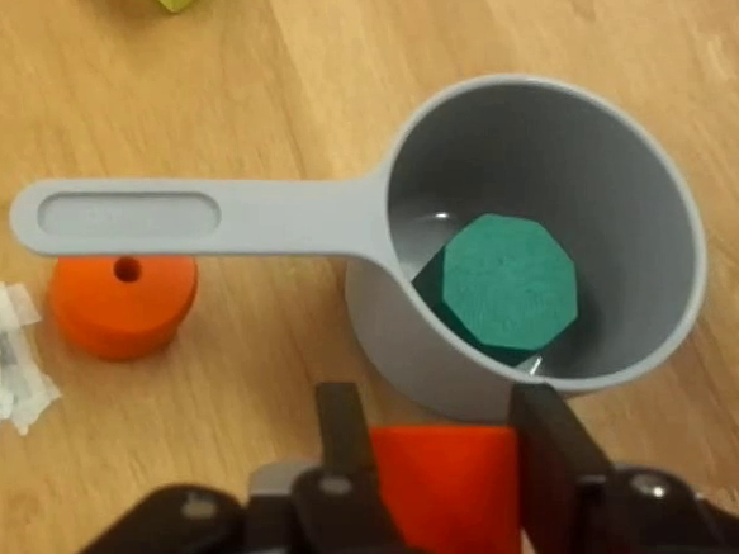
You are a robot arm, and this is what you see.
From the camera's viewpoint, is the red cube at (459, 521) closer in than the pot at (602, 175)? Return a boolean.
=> true
